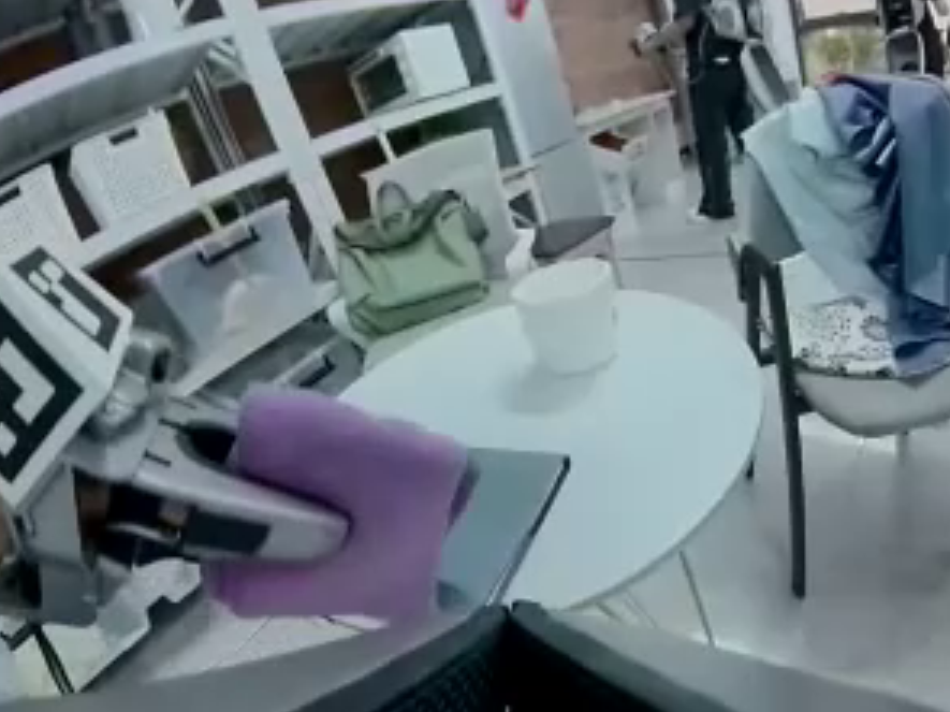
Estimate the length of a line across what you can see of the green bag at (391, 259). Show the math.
Real size ~ 47.6 cm
Endpoints: (337, 279), (486, 225)
Apparent size = sqrt((486 - 337)**2 + (279 - 225)**2) = 158 px
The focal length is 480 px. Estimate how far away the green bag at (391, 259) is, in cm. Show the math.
Distance from the camera = focal length * real size / apparent size = 480 * 47.6 / 158 = 144.6 cm
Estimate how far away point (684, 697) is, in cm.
6.7
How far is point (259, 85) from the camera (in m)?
1.19
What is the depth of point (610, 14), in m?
3.44
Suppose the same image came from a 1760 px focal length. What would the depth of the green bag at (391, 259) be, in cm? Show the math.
Distance from the camera = focal length * real size / apparent size = 1760 * 47.6 / 158 = 530.2 cm
